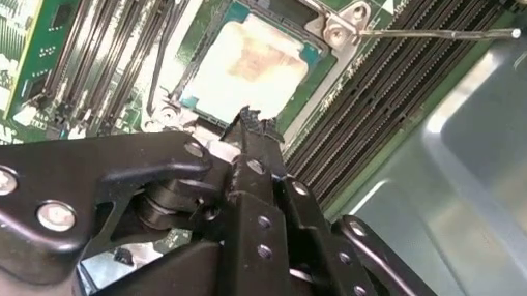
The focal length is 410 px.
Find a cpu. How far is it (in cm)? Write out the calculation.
Position in the image: (251, 62)
Endpoints: (221, 119), (278, 29)
Size in pixels = sqrt((278 - 221)^2 + (119 - 29)^2) = 107 px
Physical size ≈ 4.8 cm
Distance = focal length * physical size / size in pixels = 410 * 4.8 / 107 = 18.4 cm
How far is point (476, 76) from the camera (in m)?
0.190
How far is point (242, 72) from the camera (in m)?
0.182
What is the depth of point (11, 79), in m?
0.191
